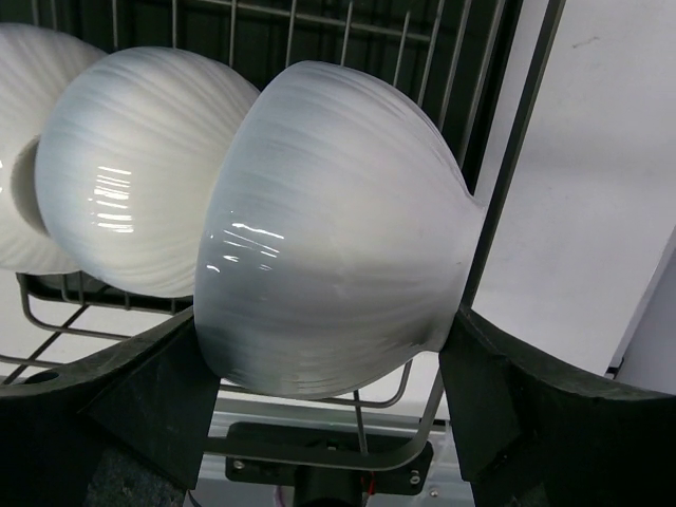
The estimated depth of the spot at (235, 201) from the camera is 0.10 m.
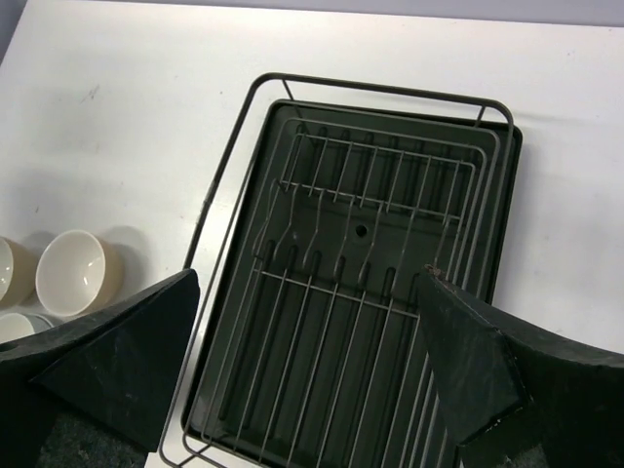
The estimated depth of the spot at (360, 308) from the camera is 0.40 m.
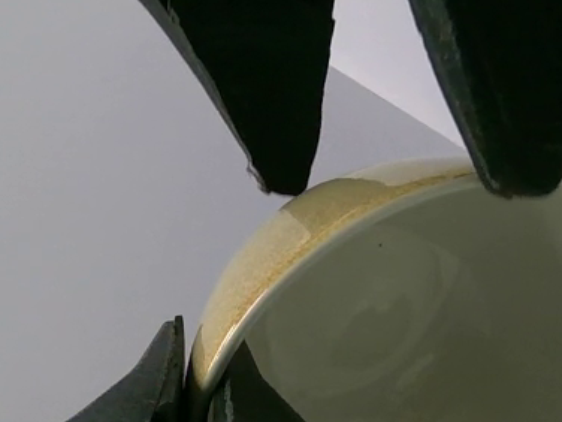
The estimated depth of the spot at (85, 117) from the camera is 0.65 m.
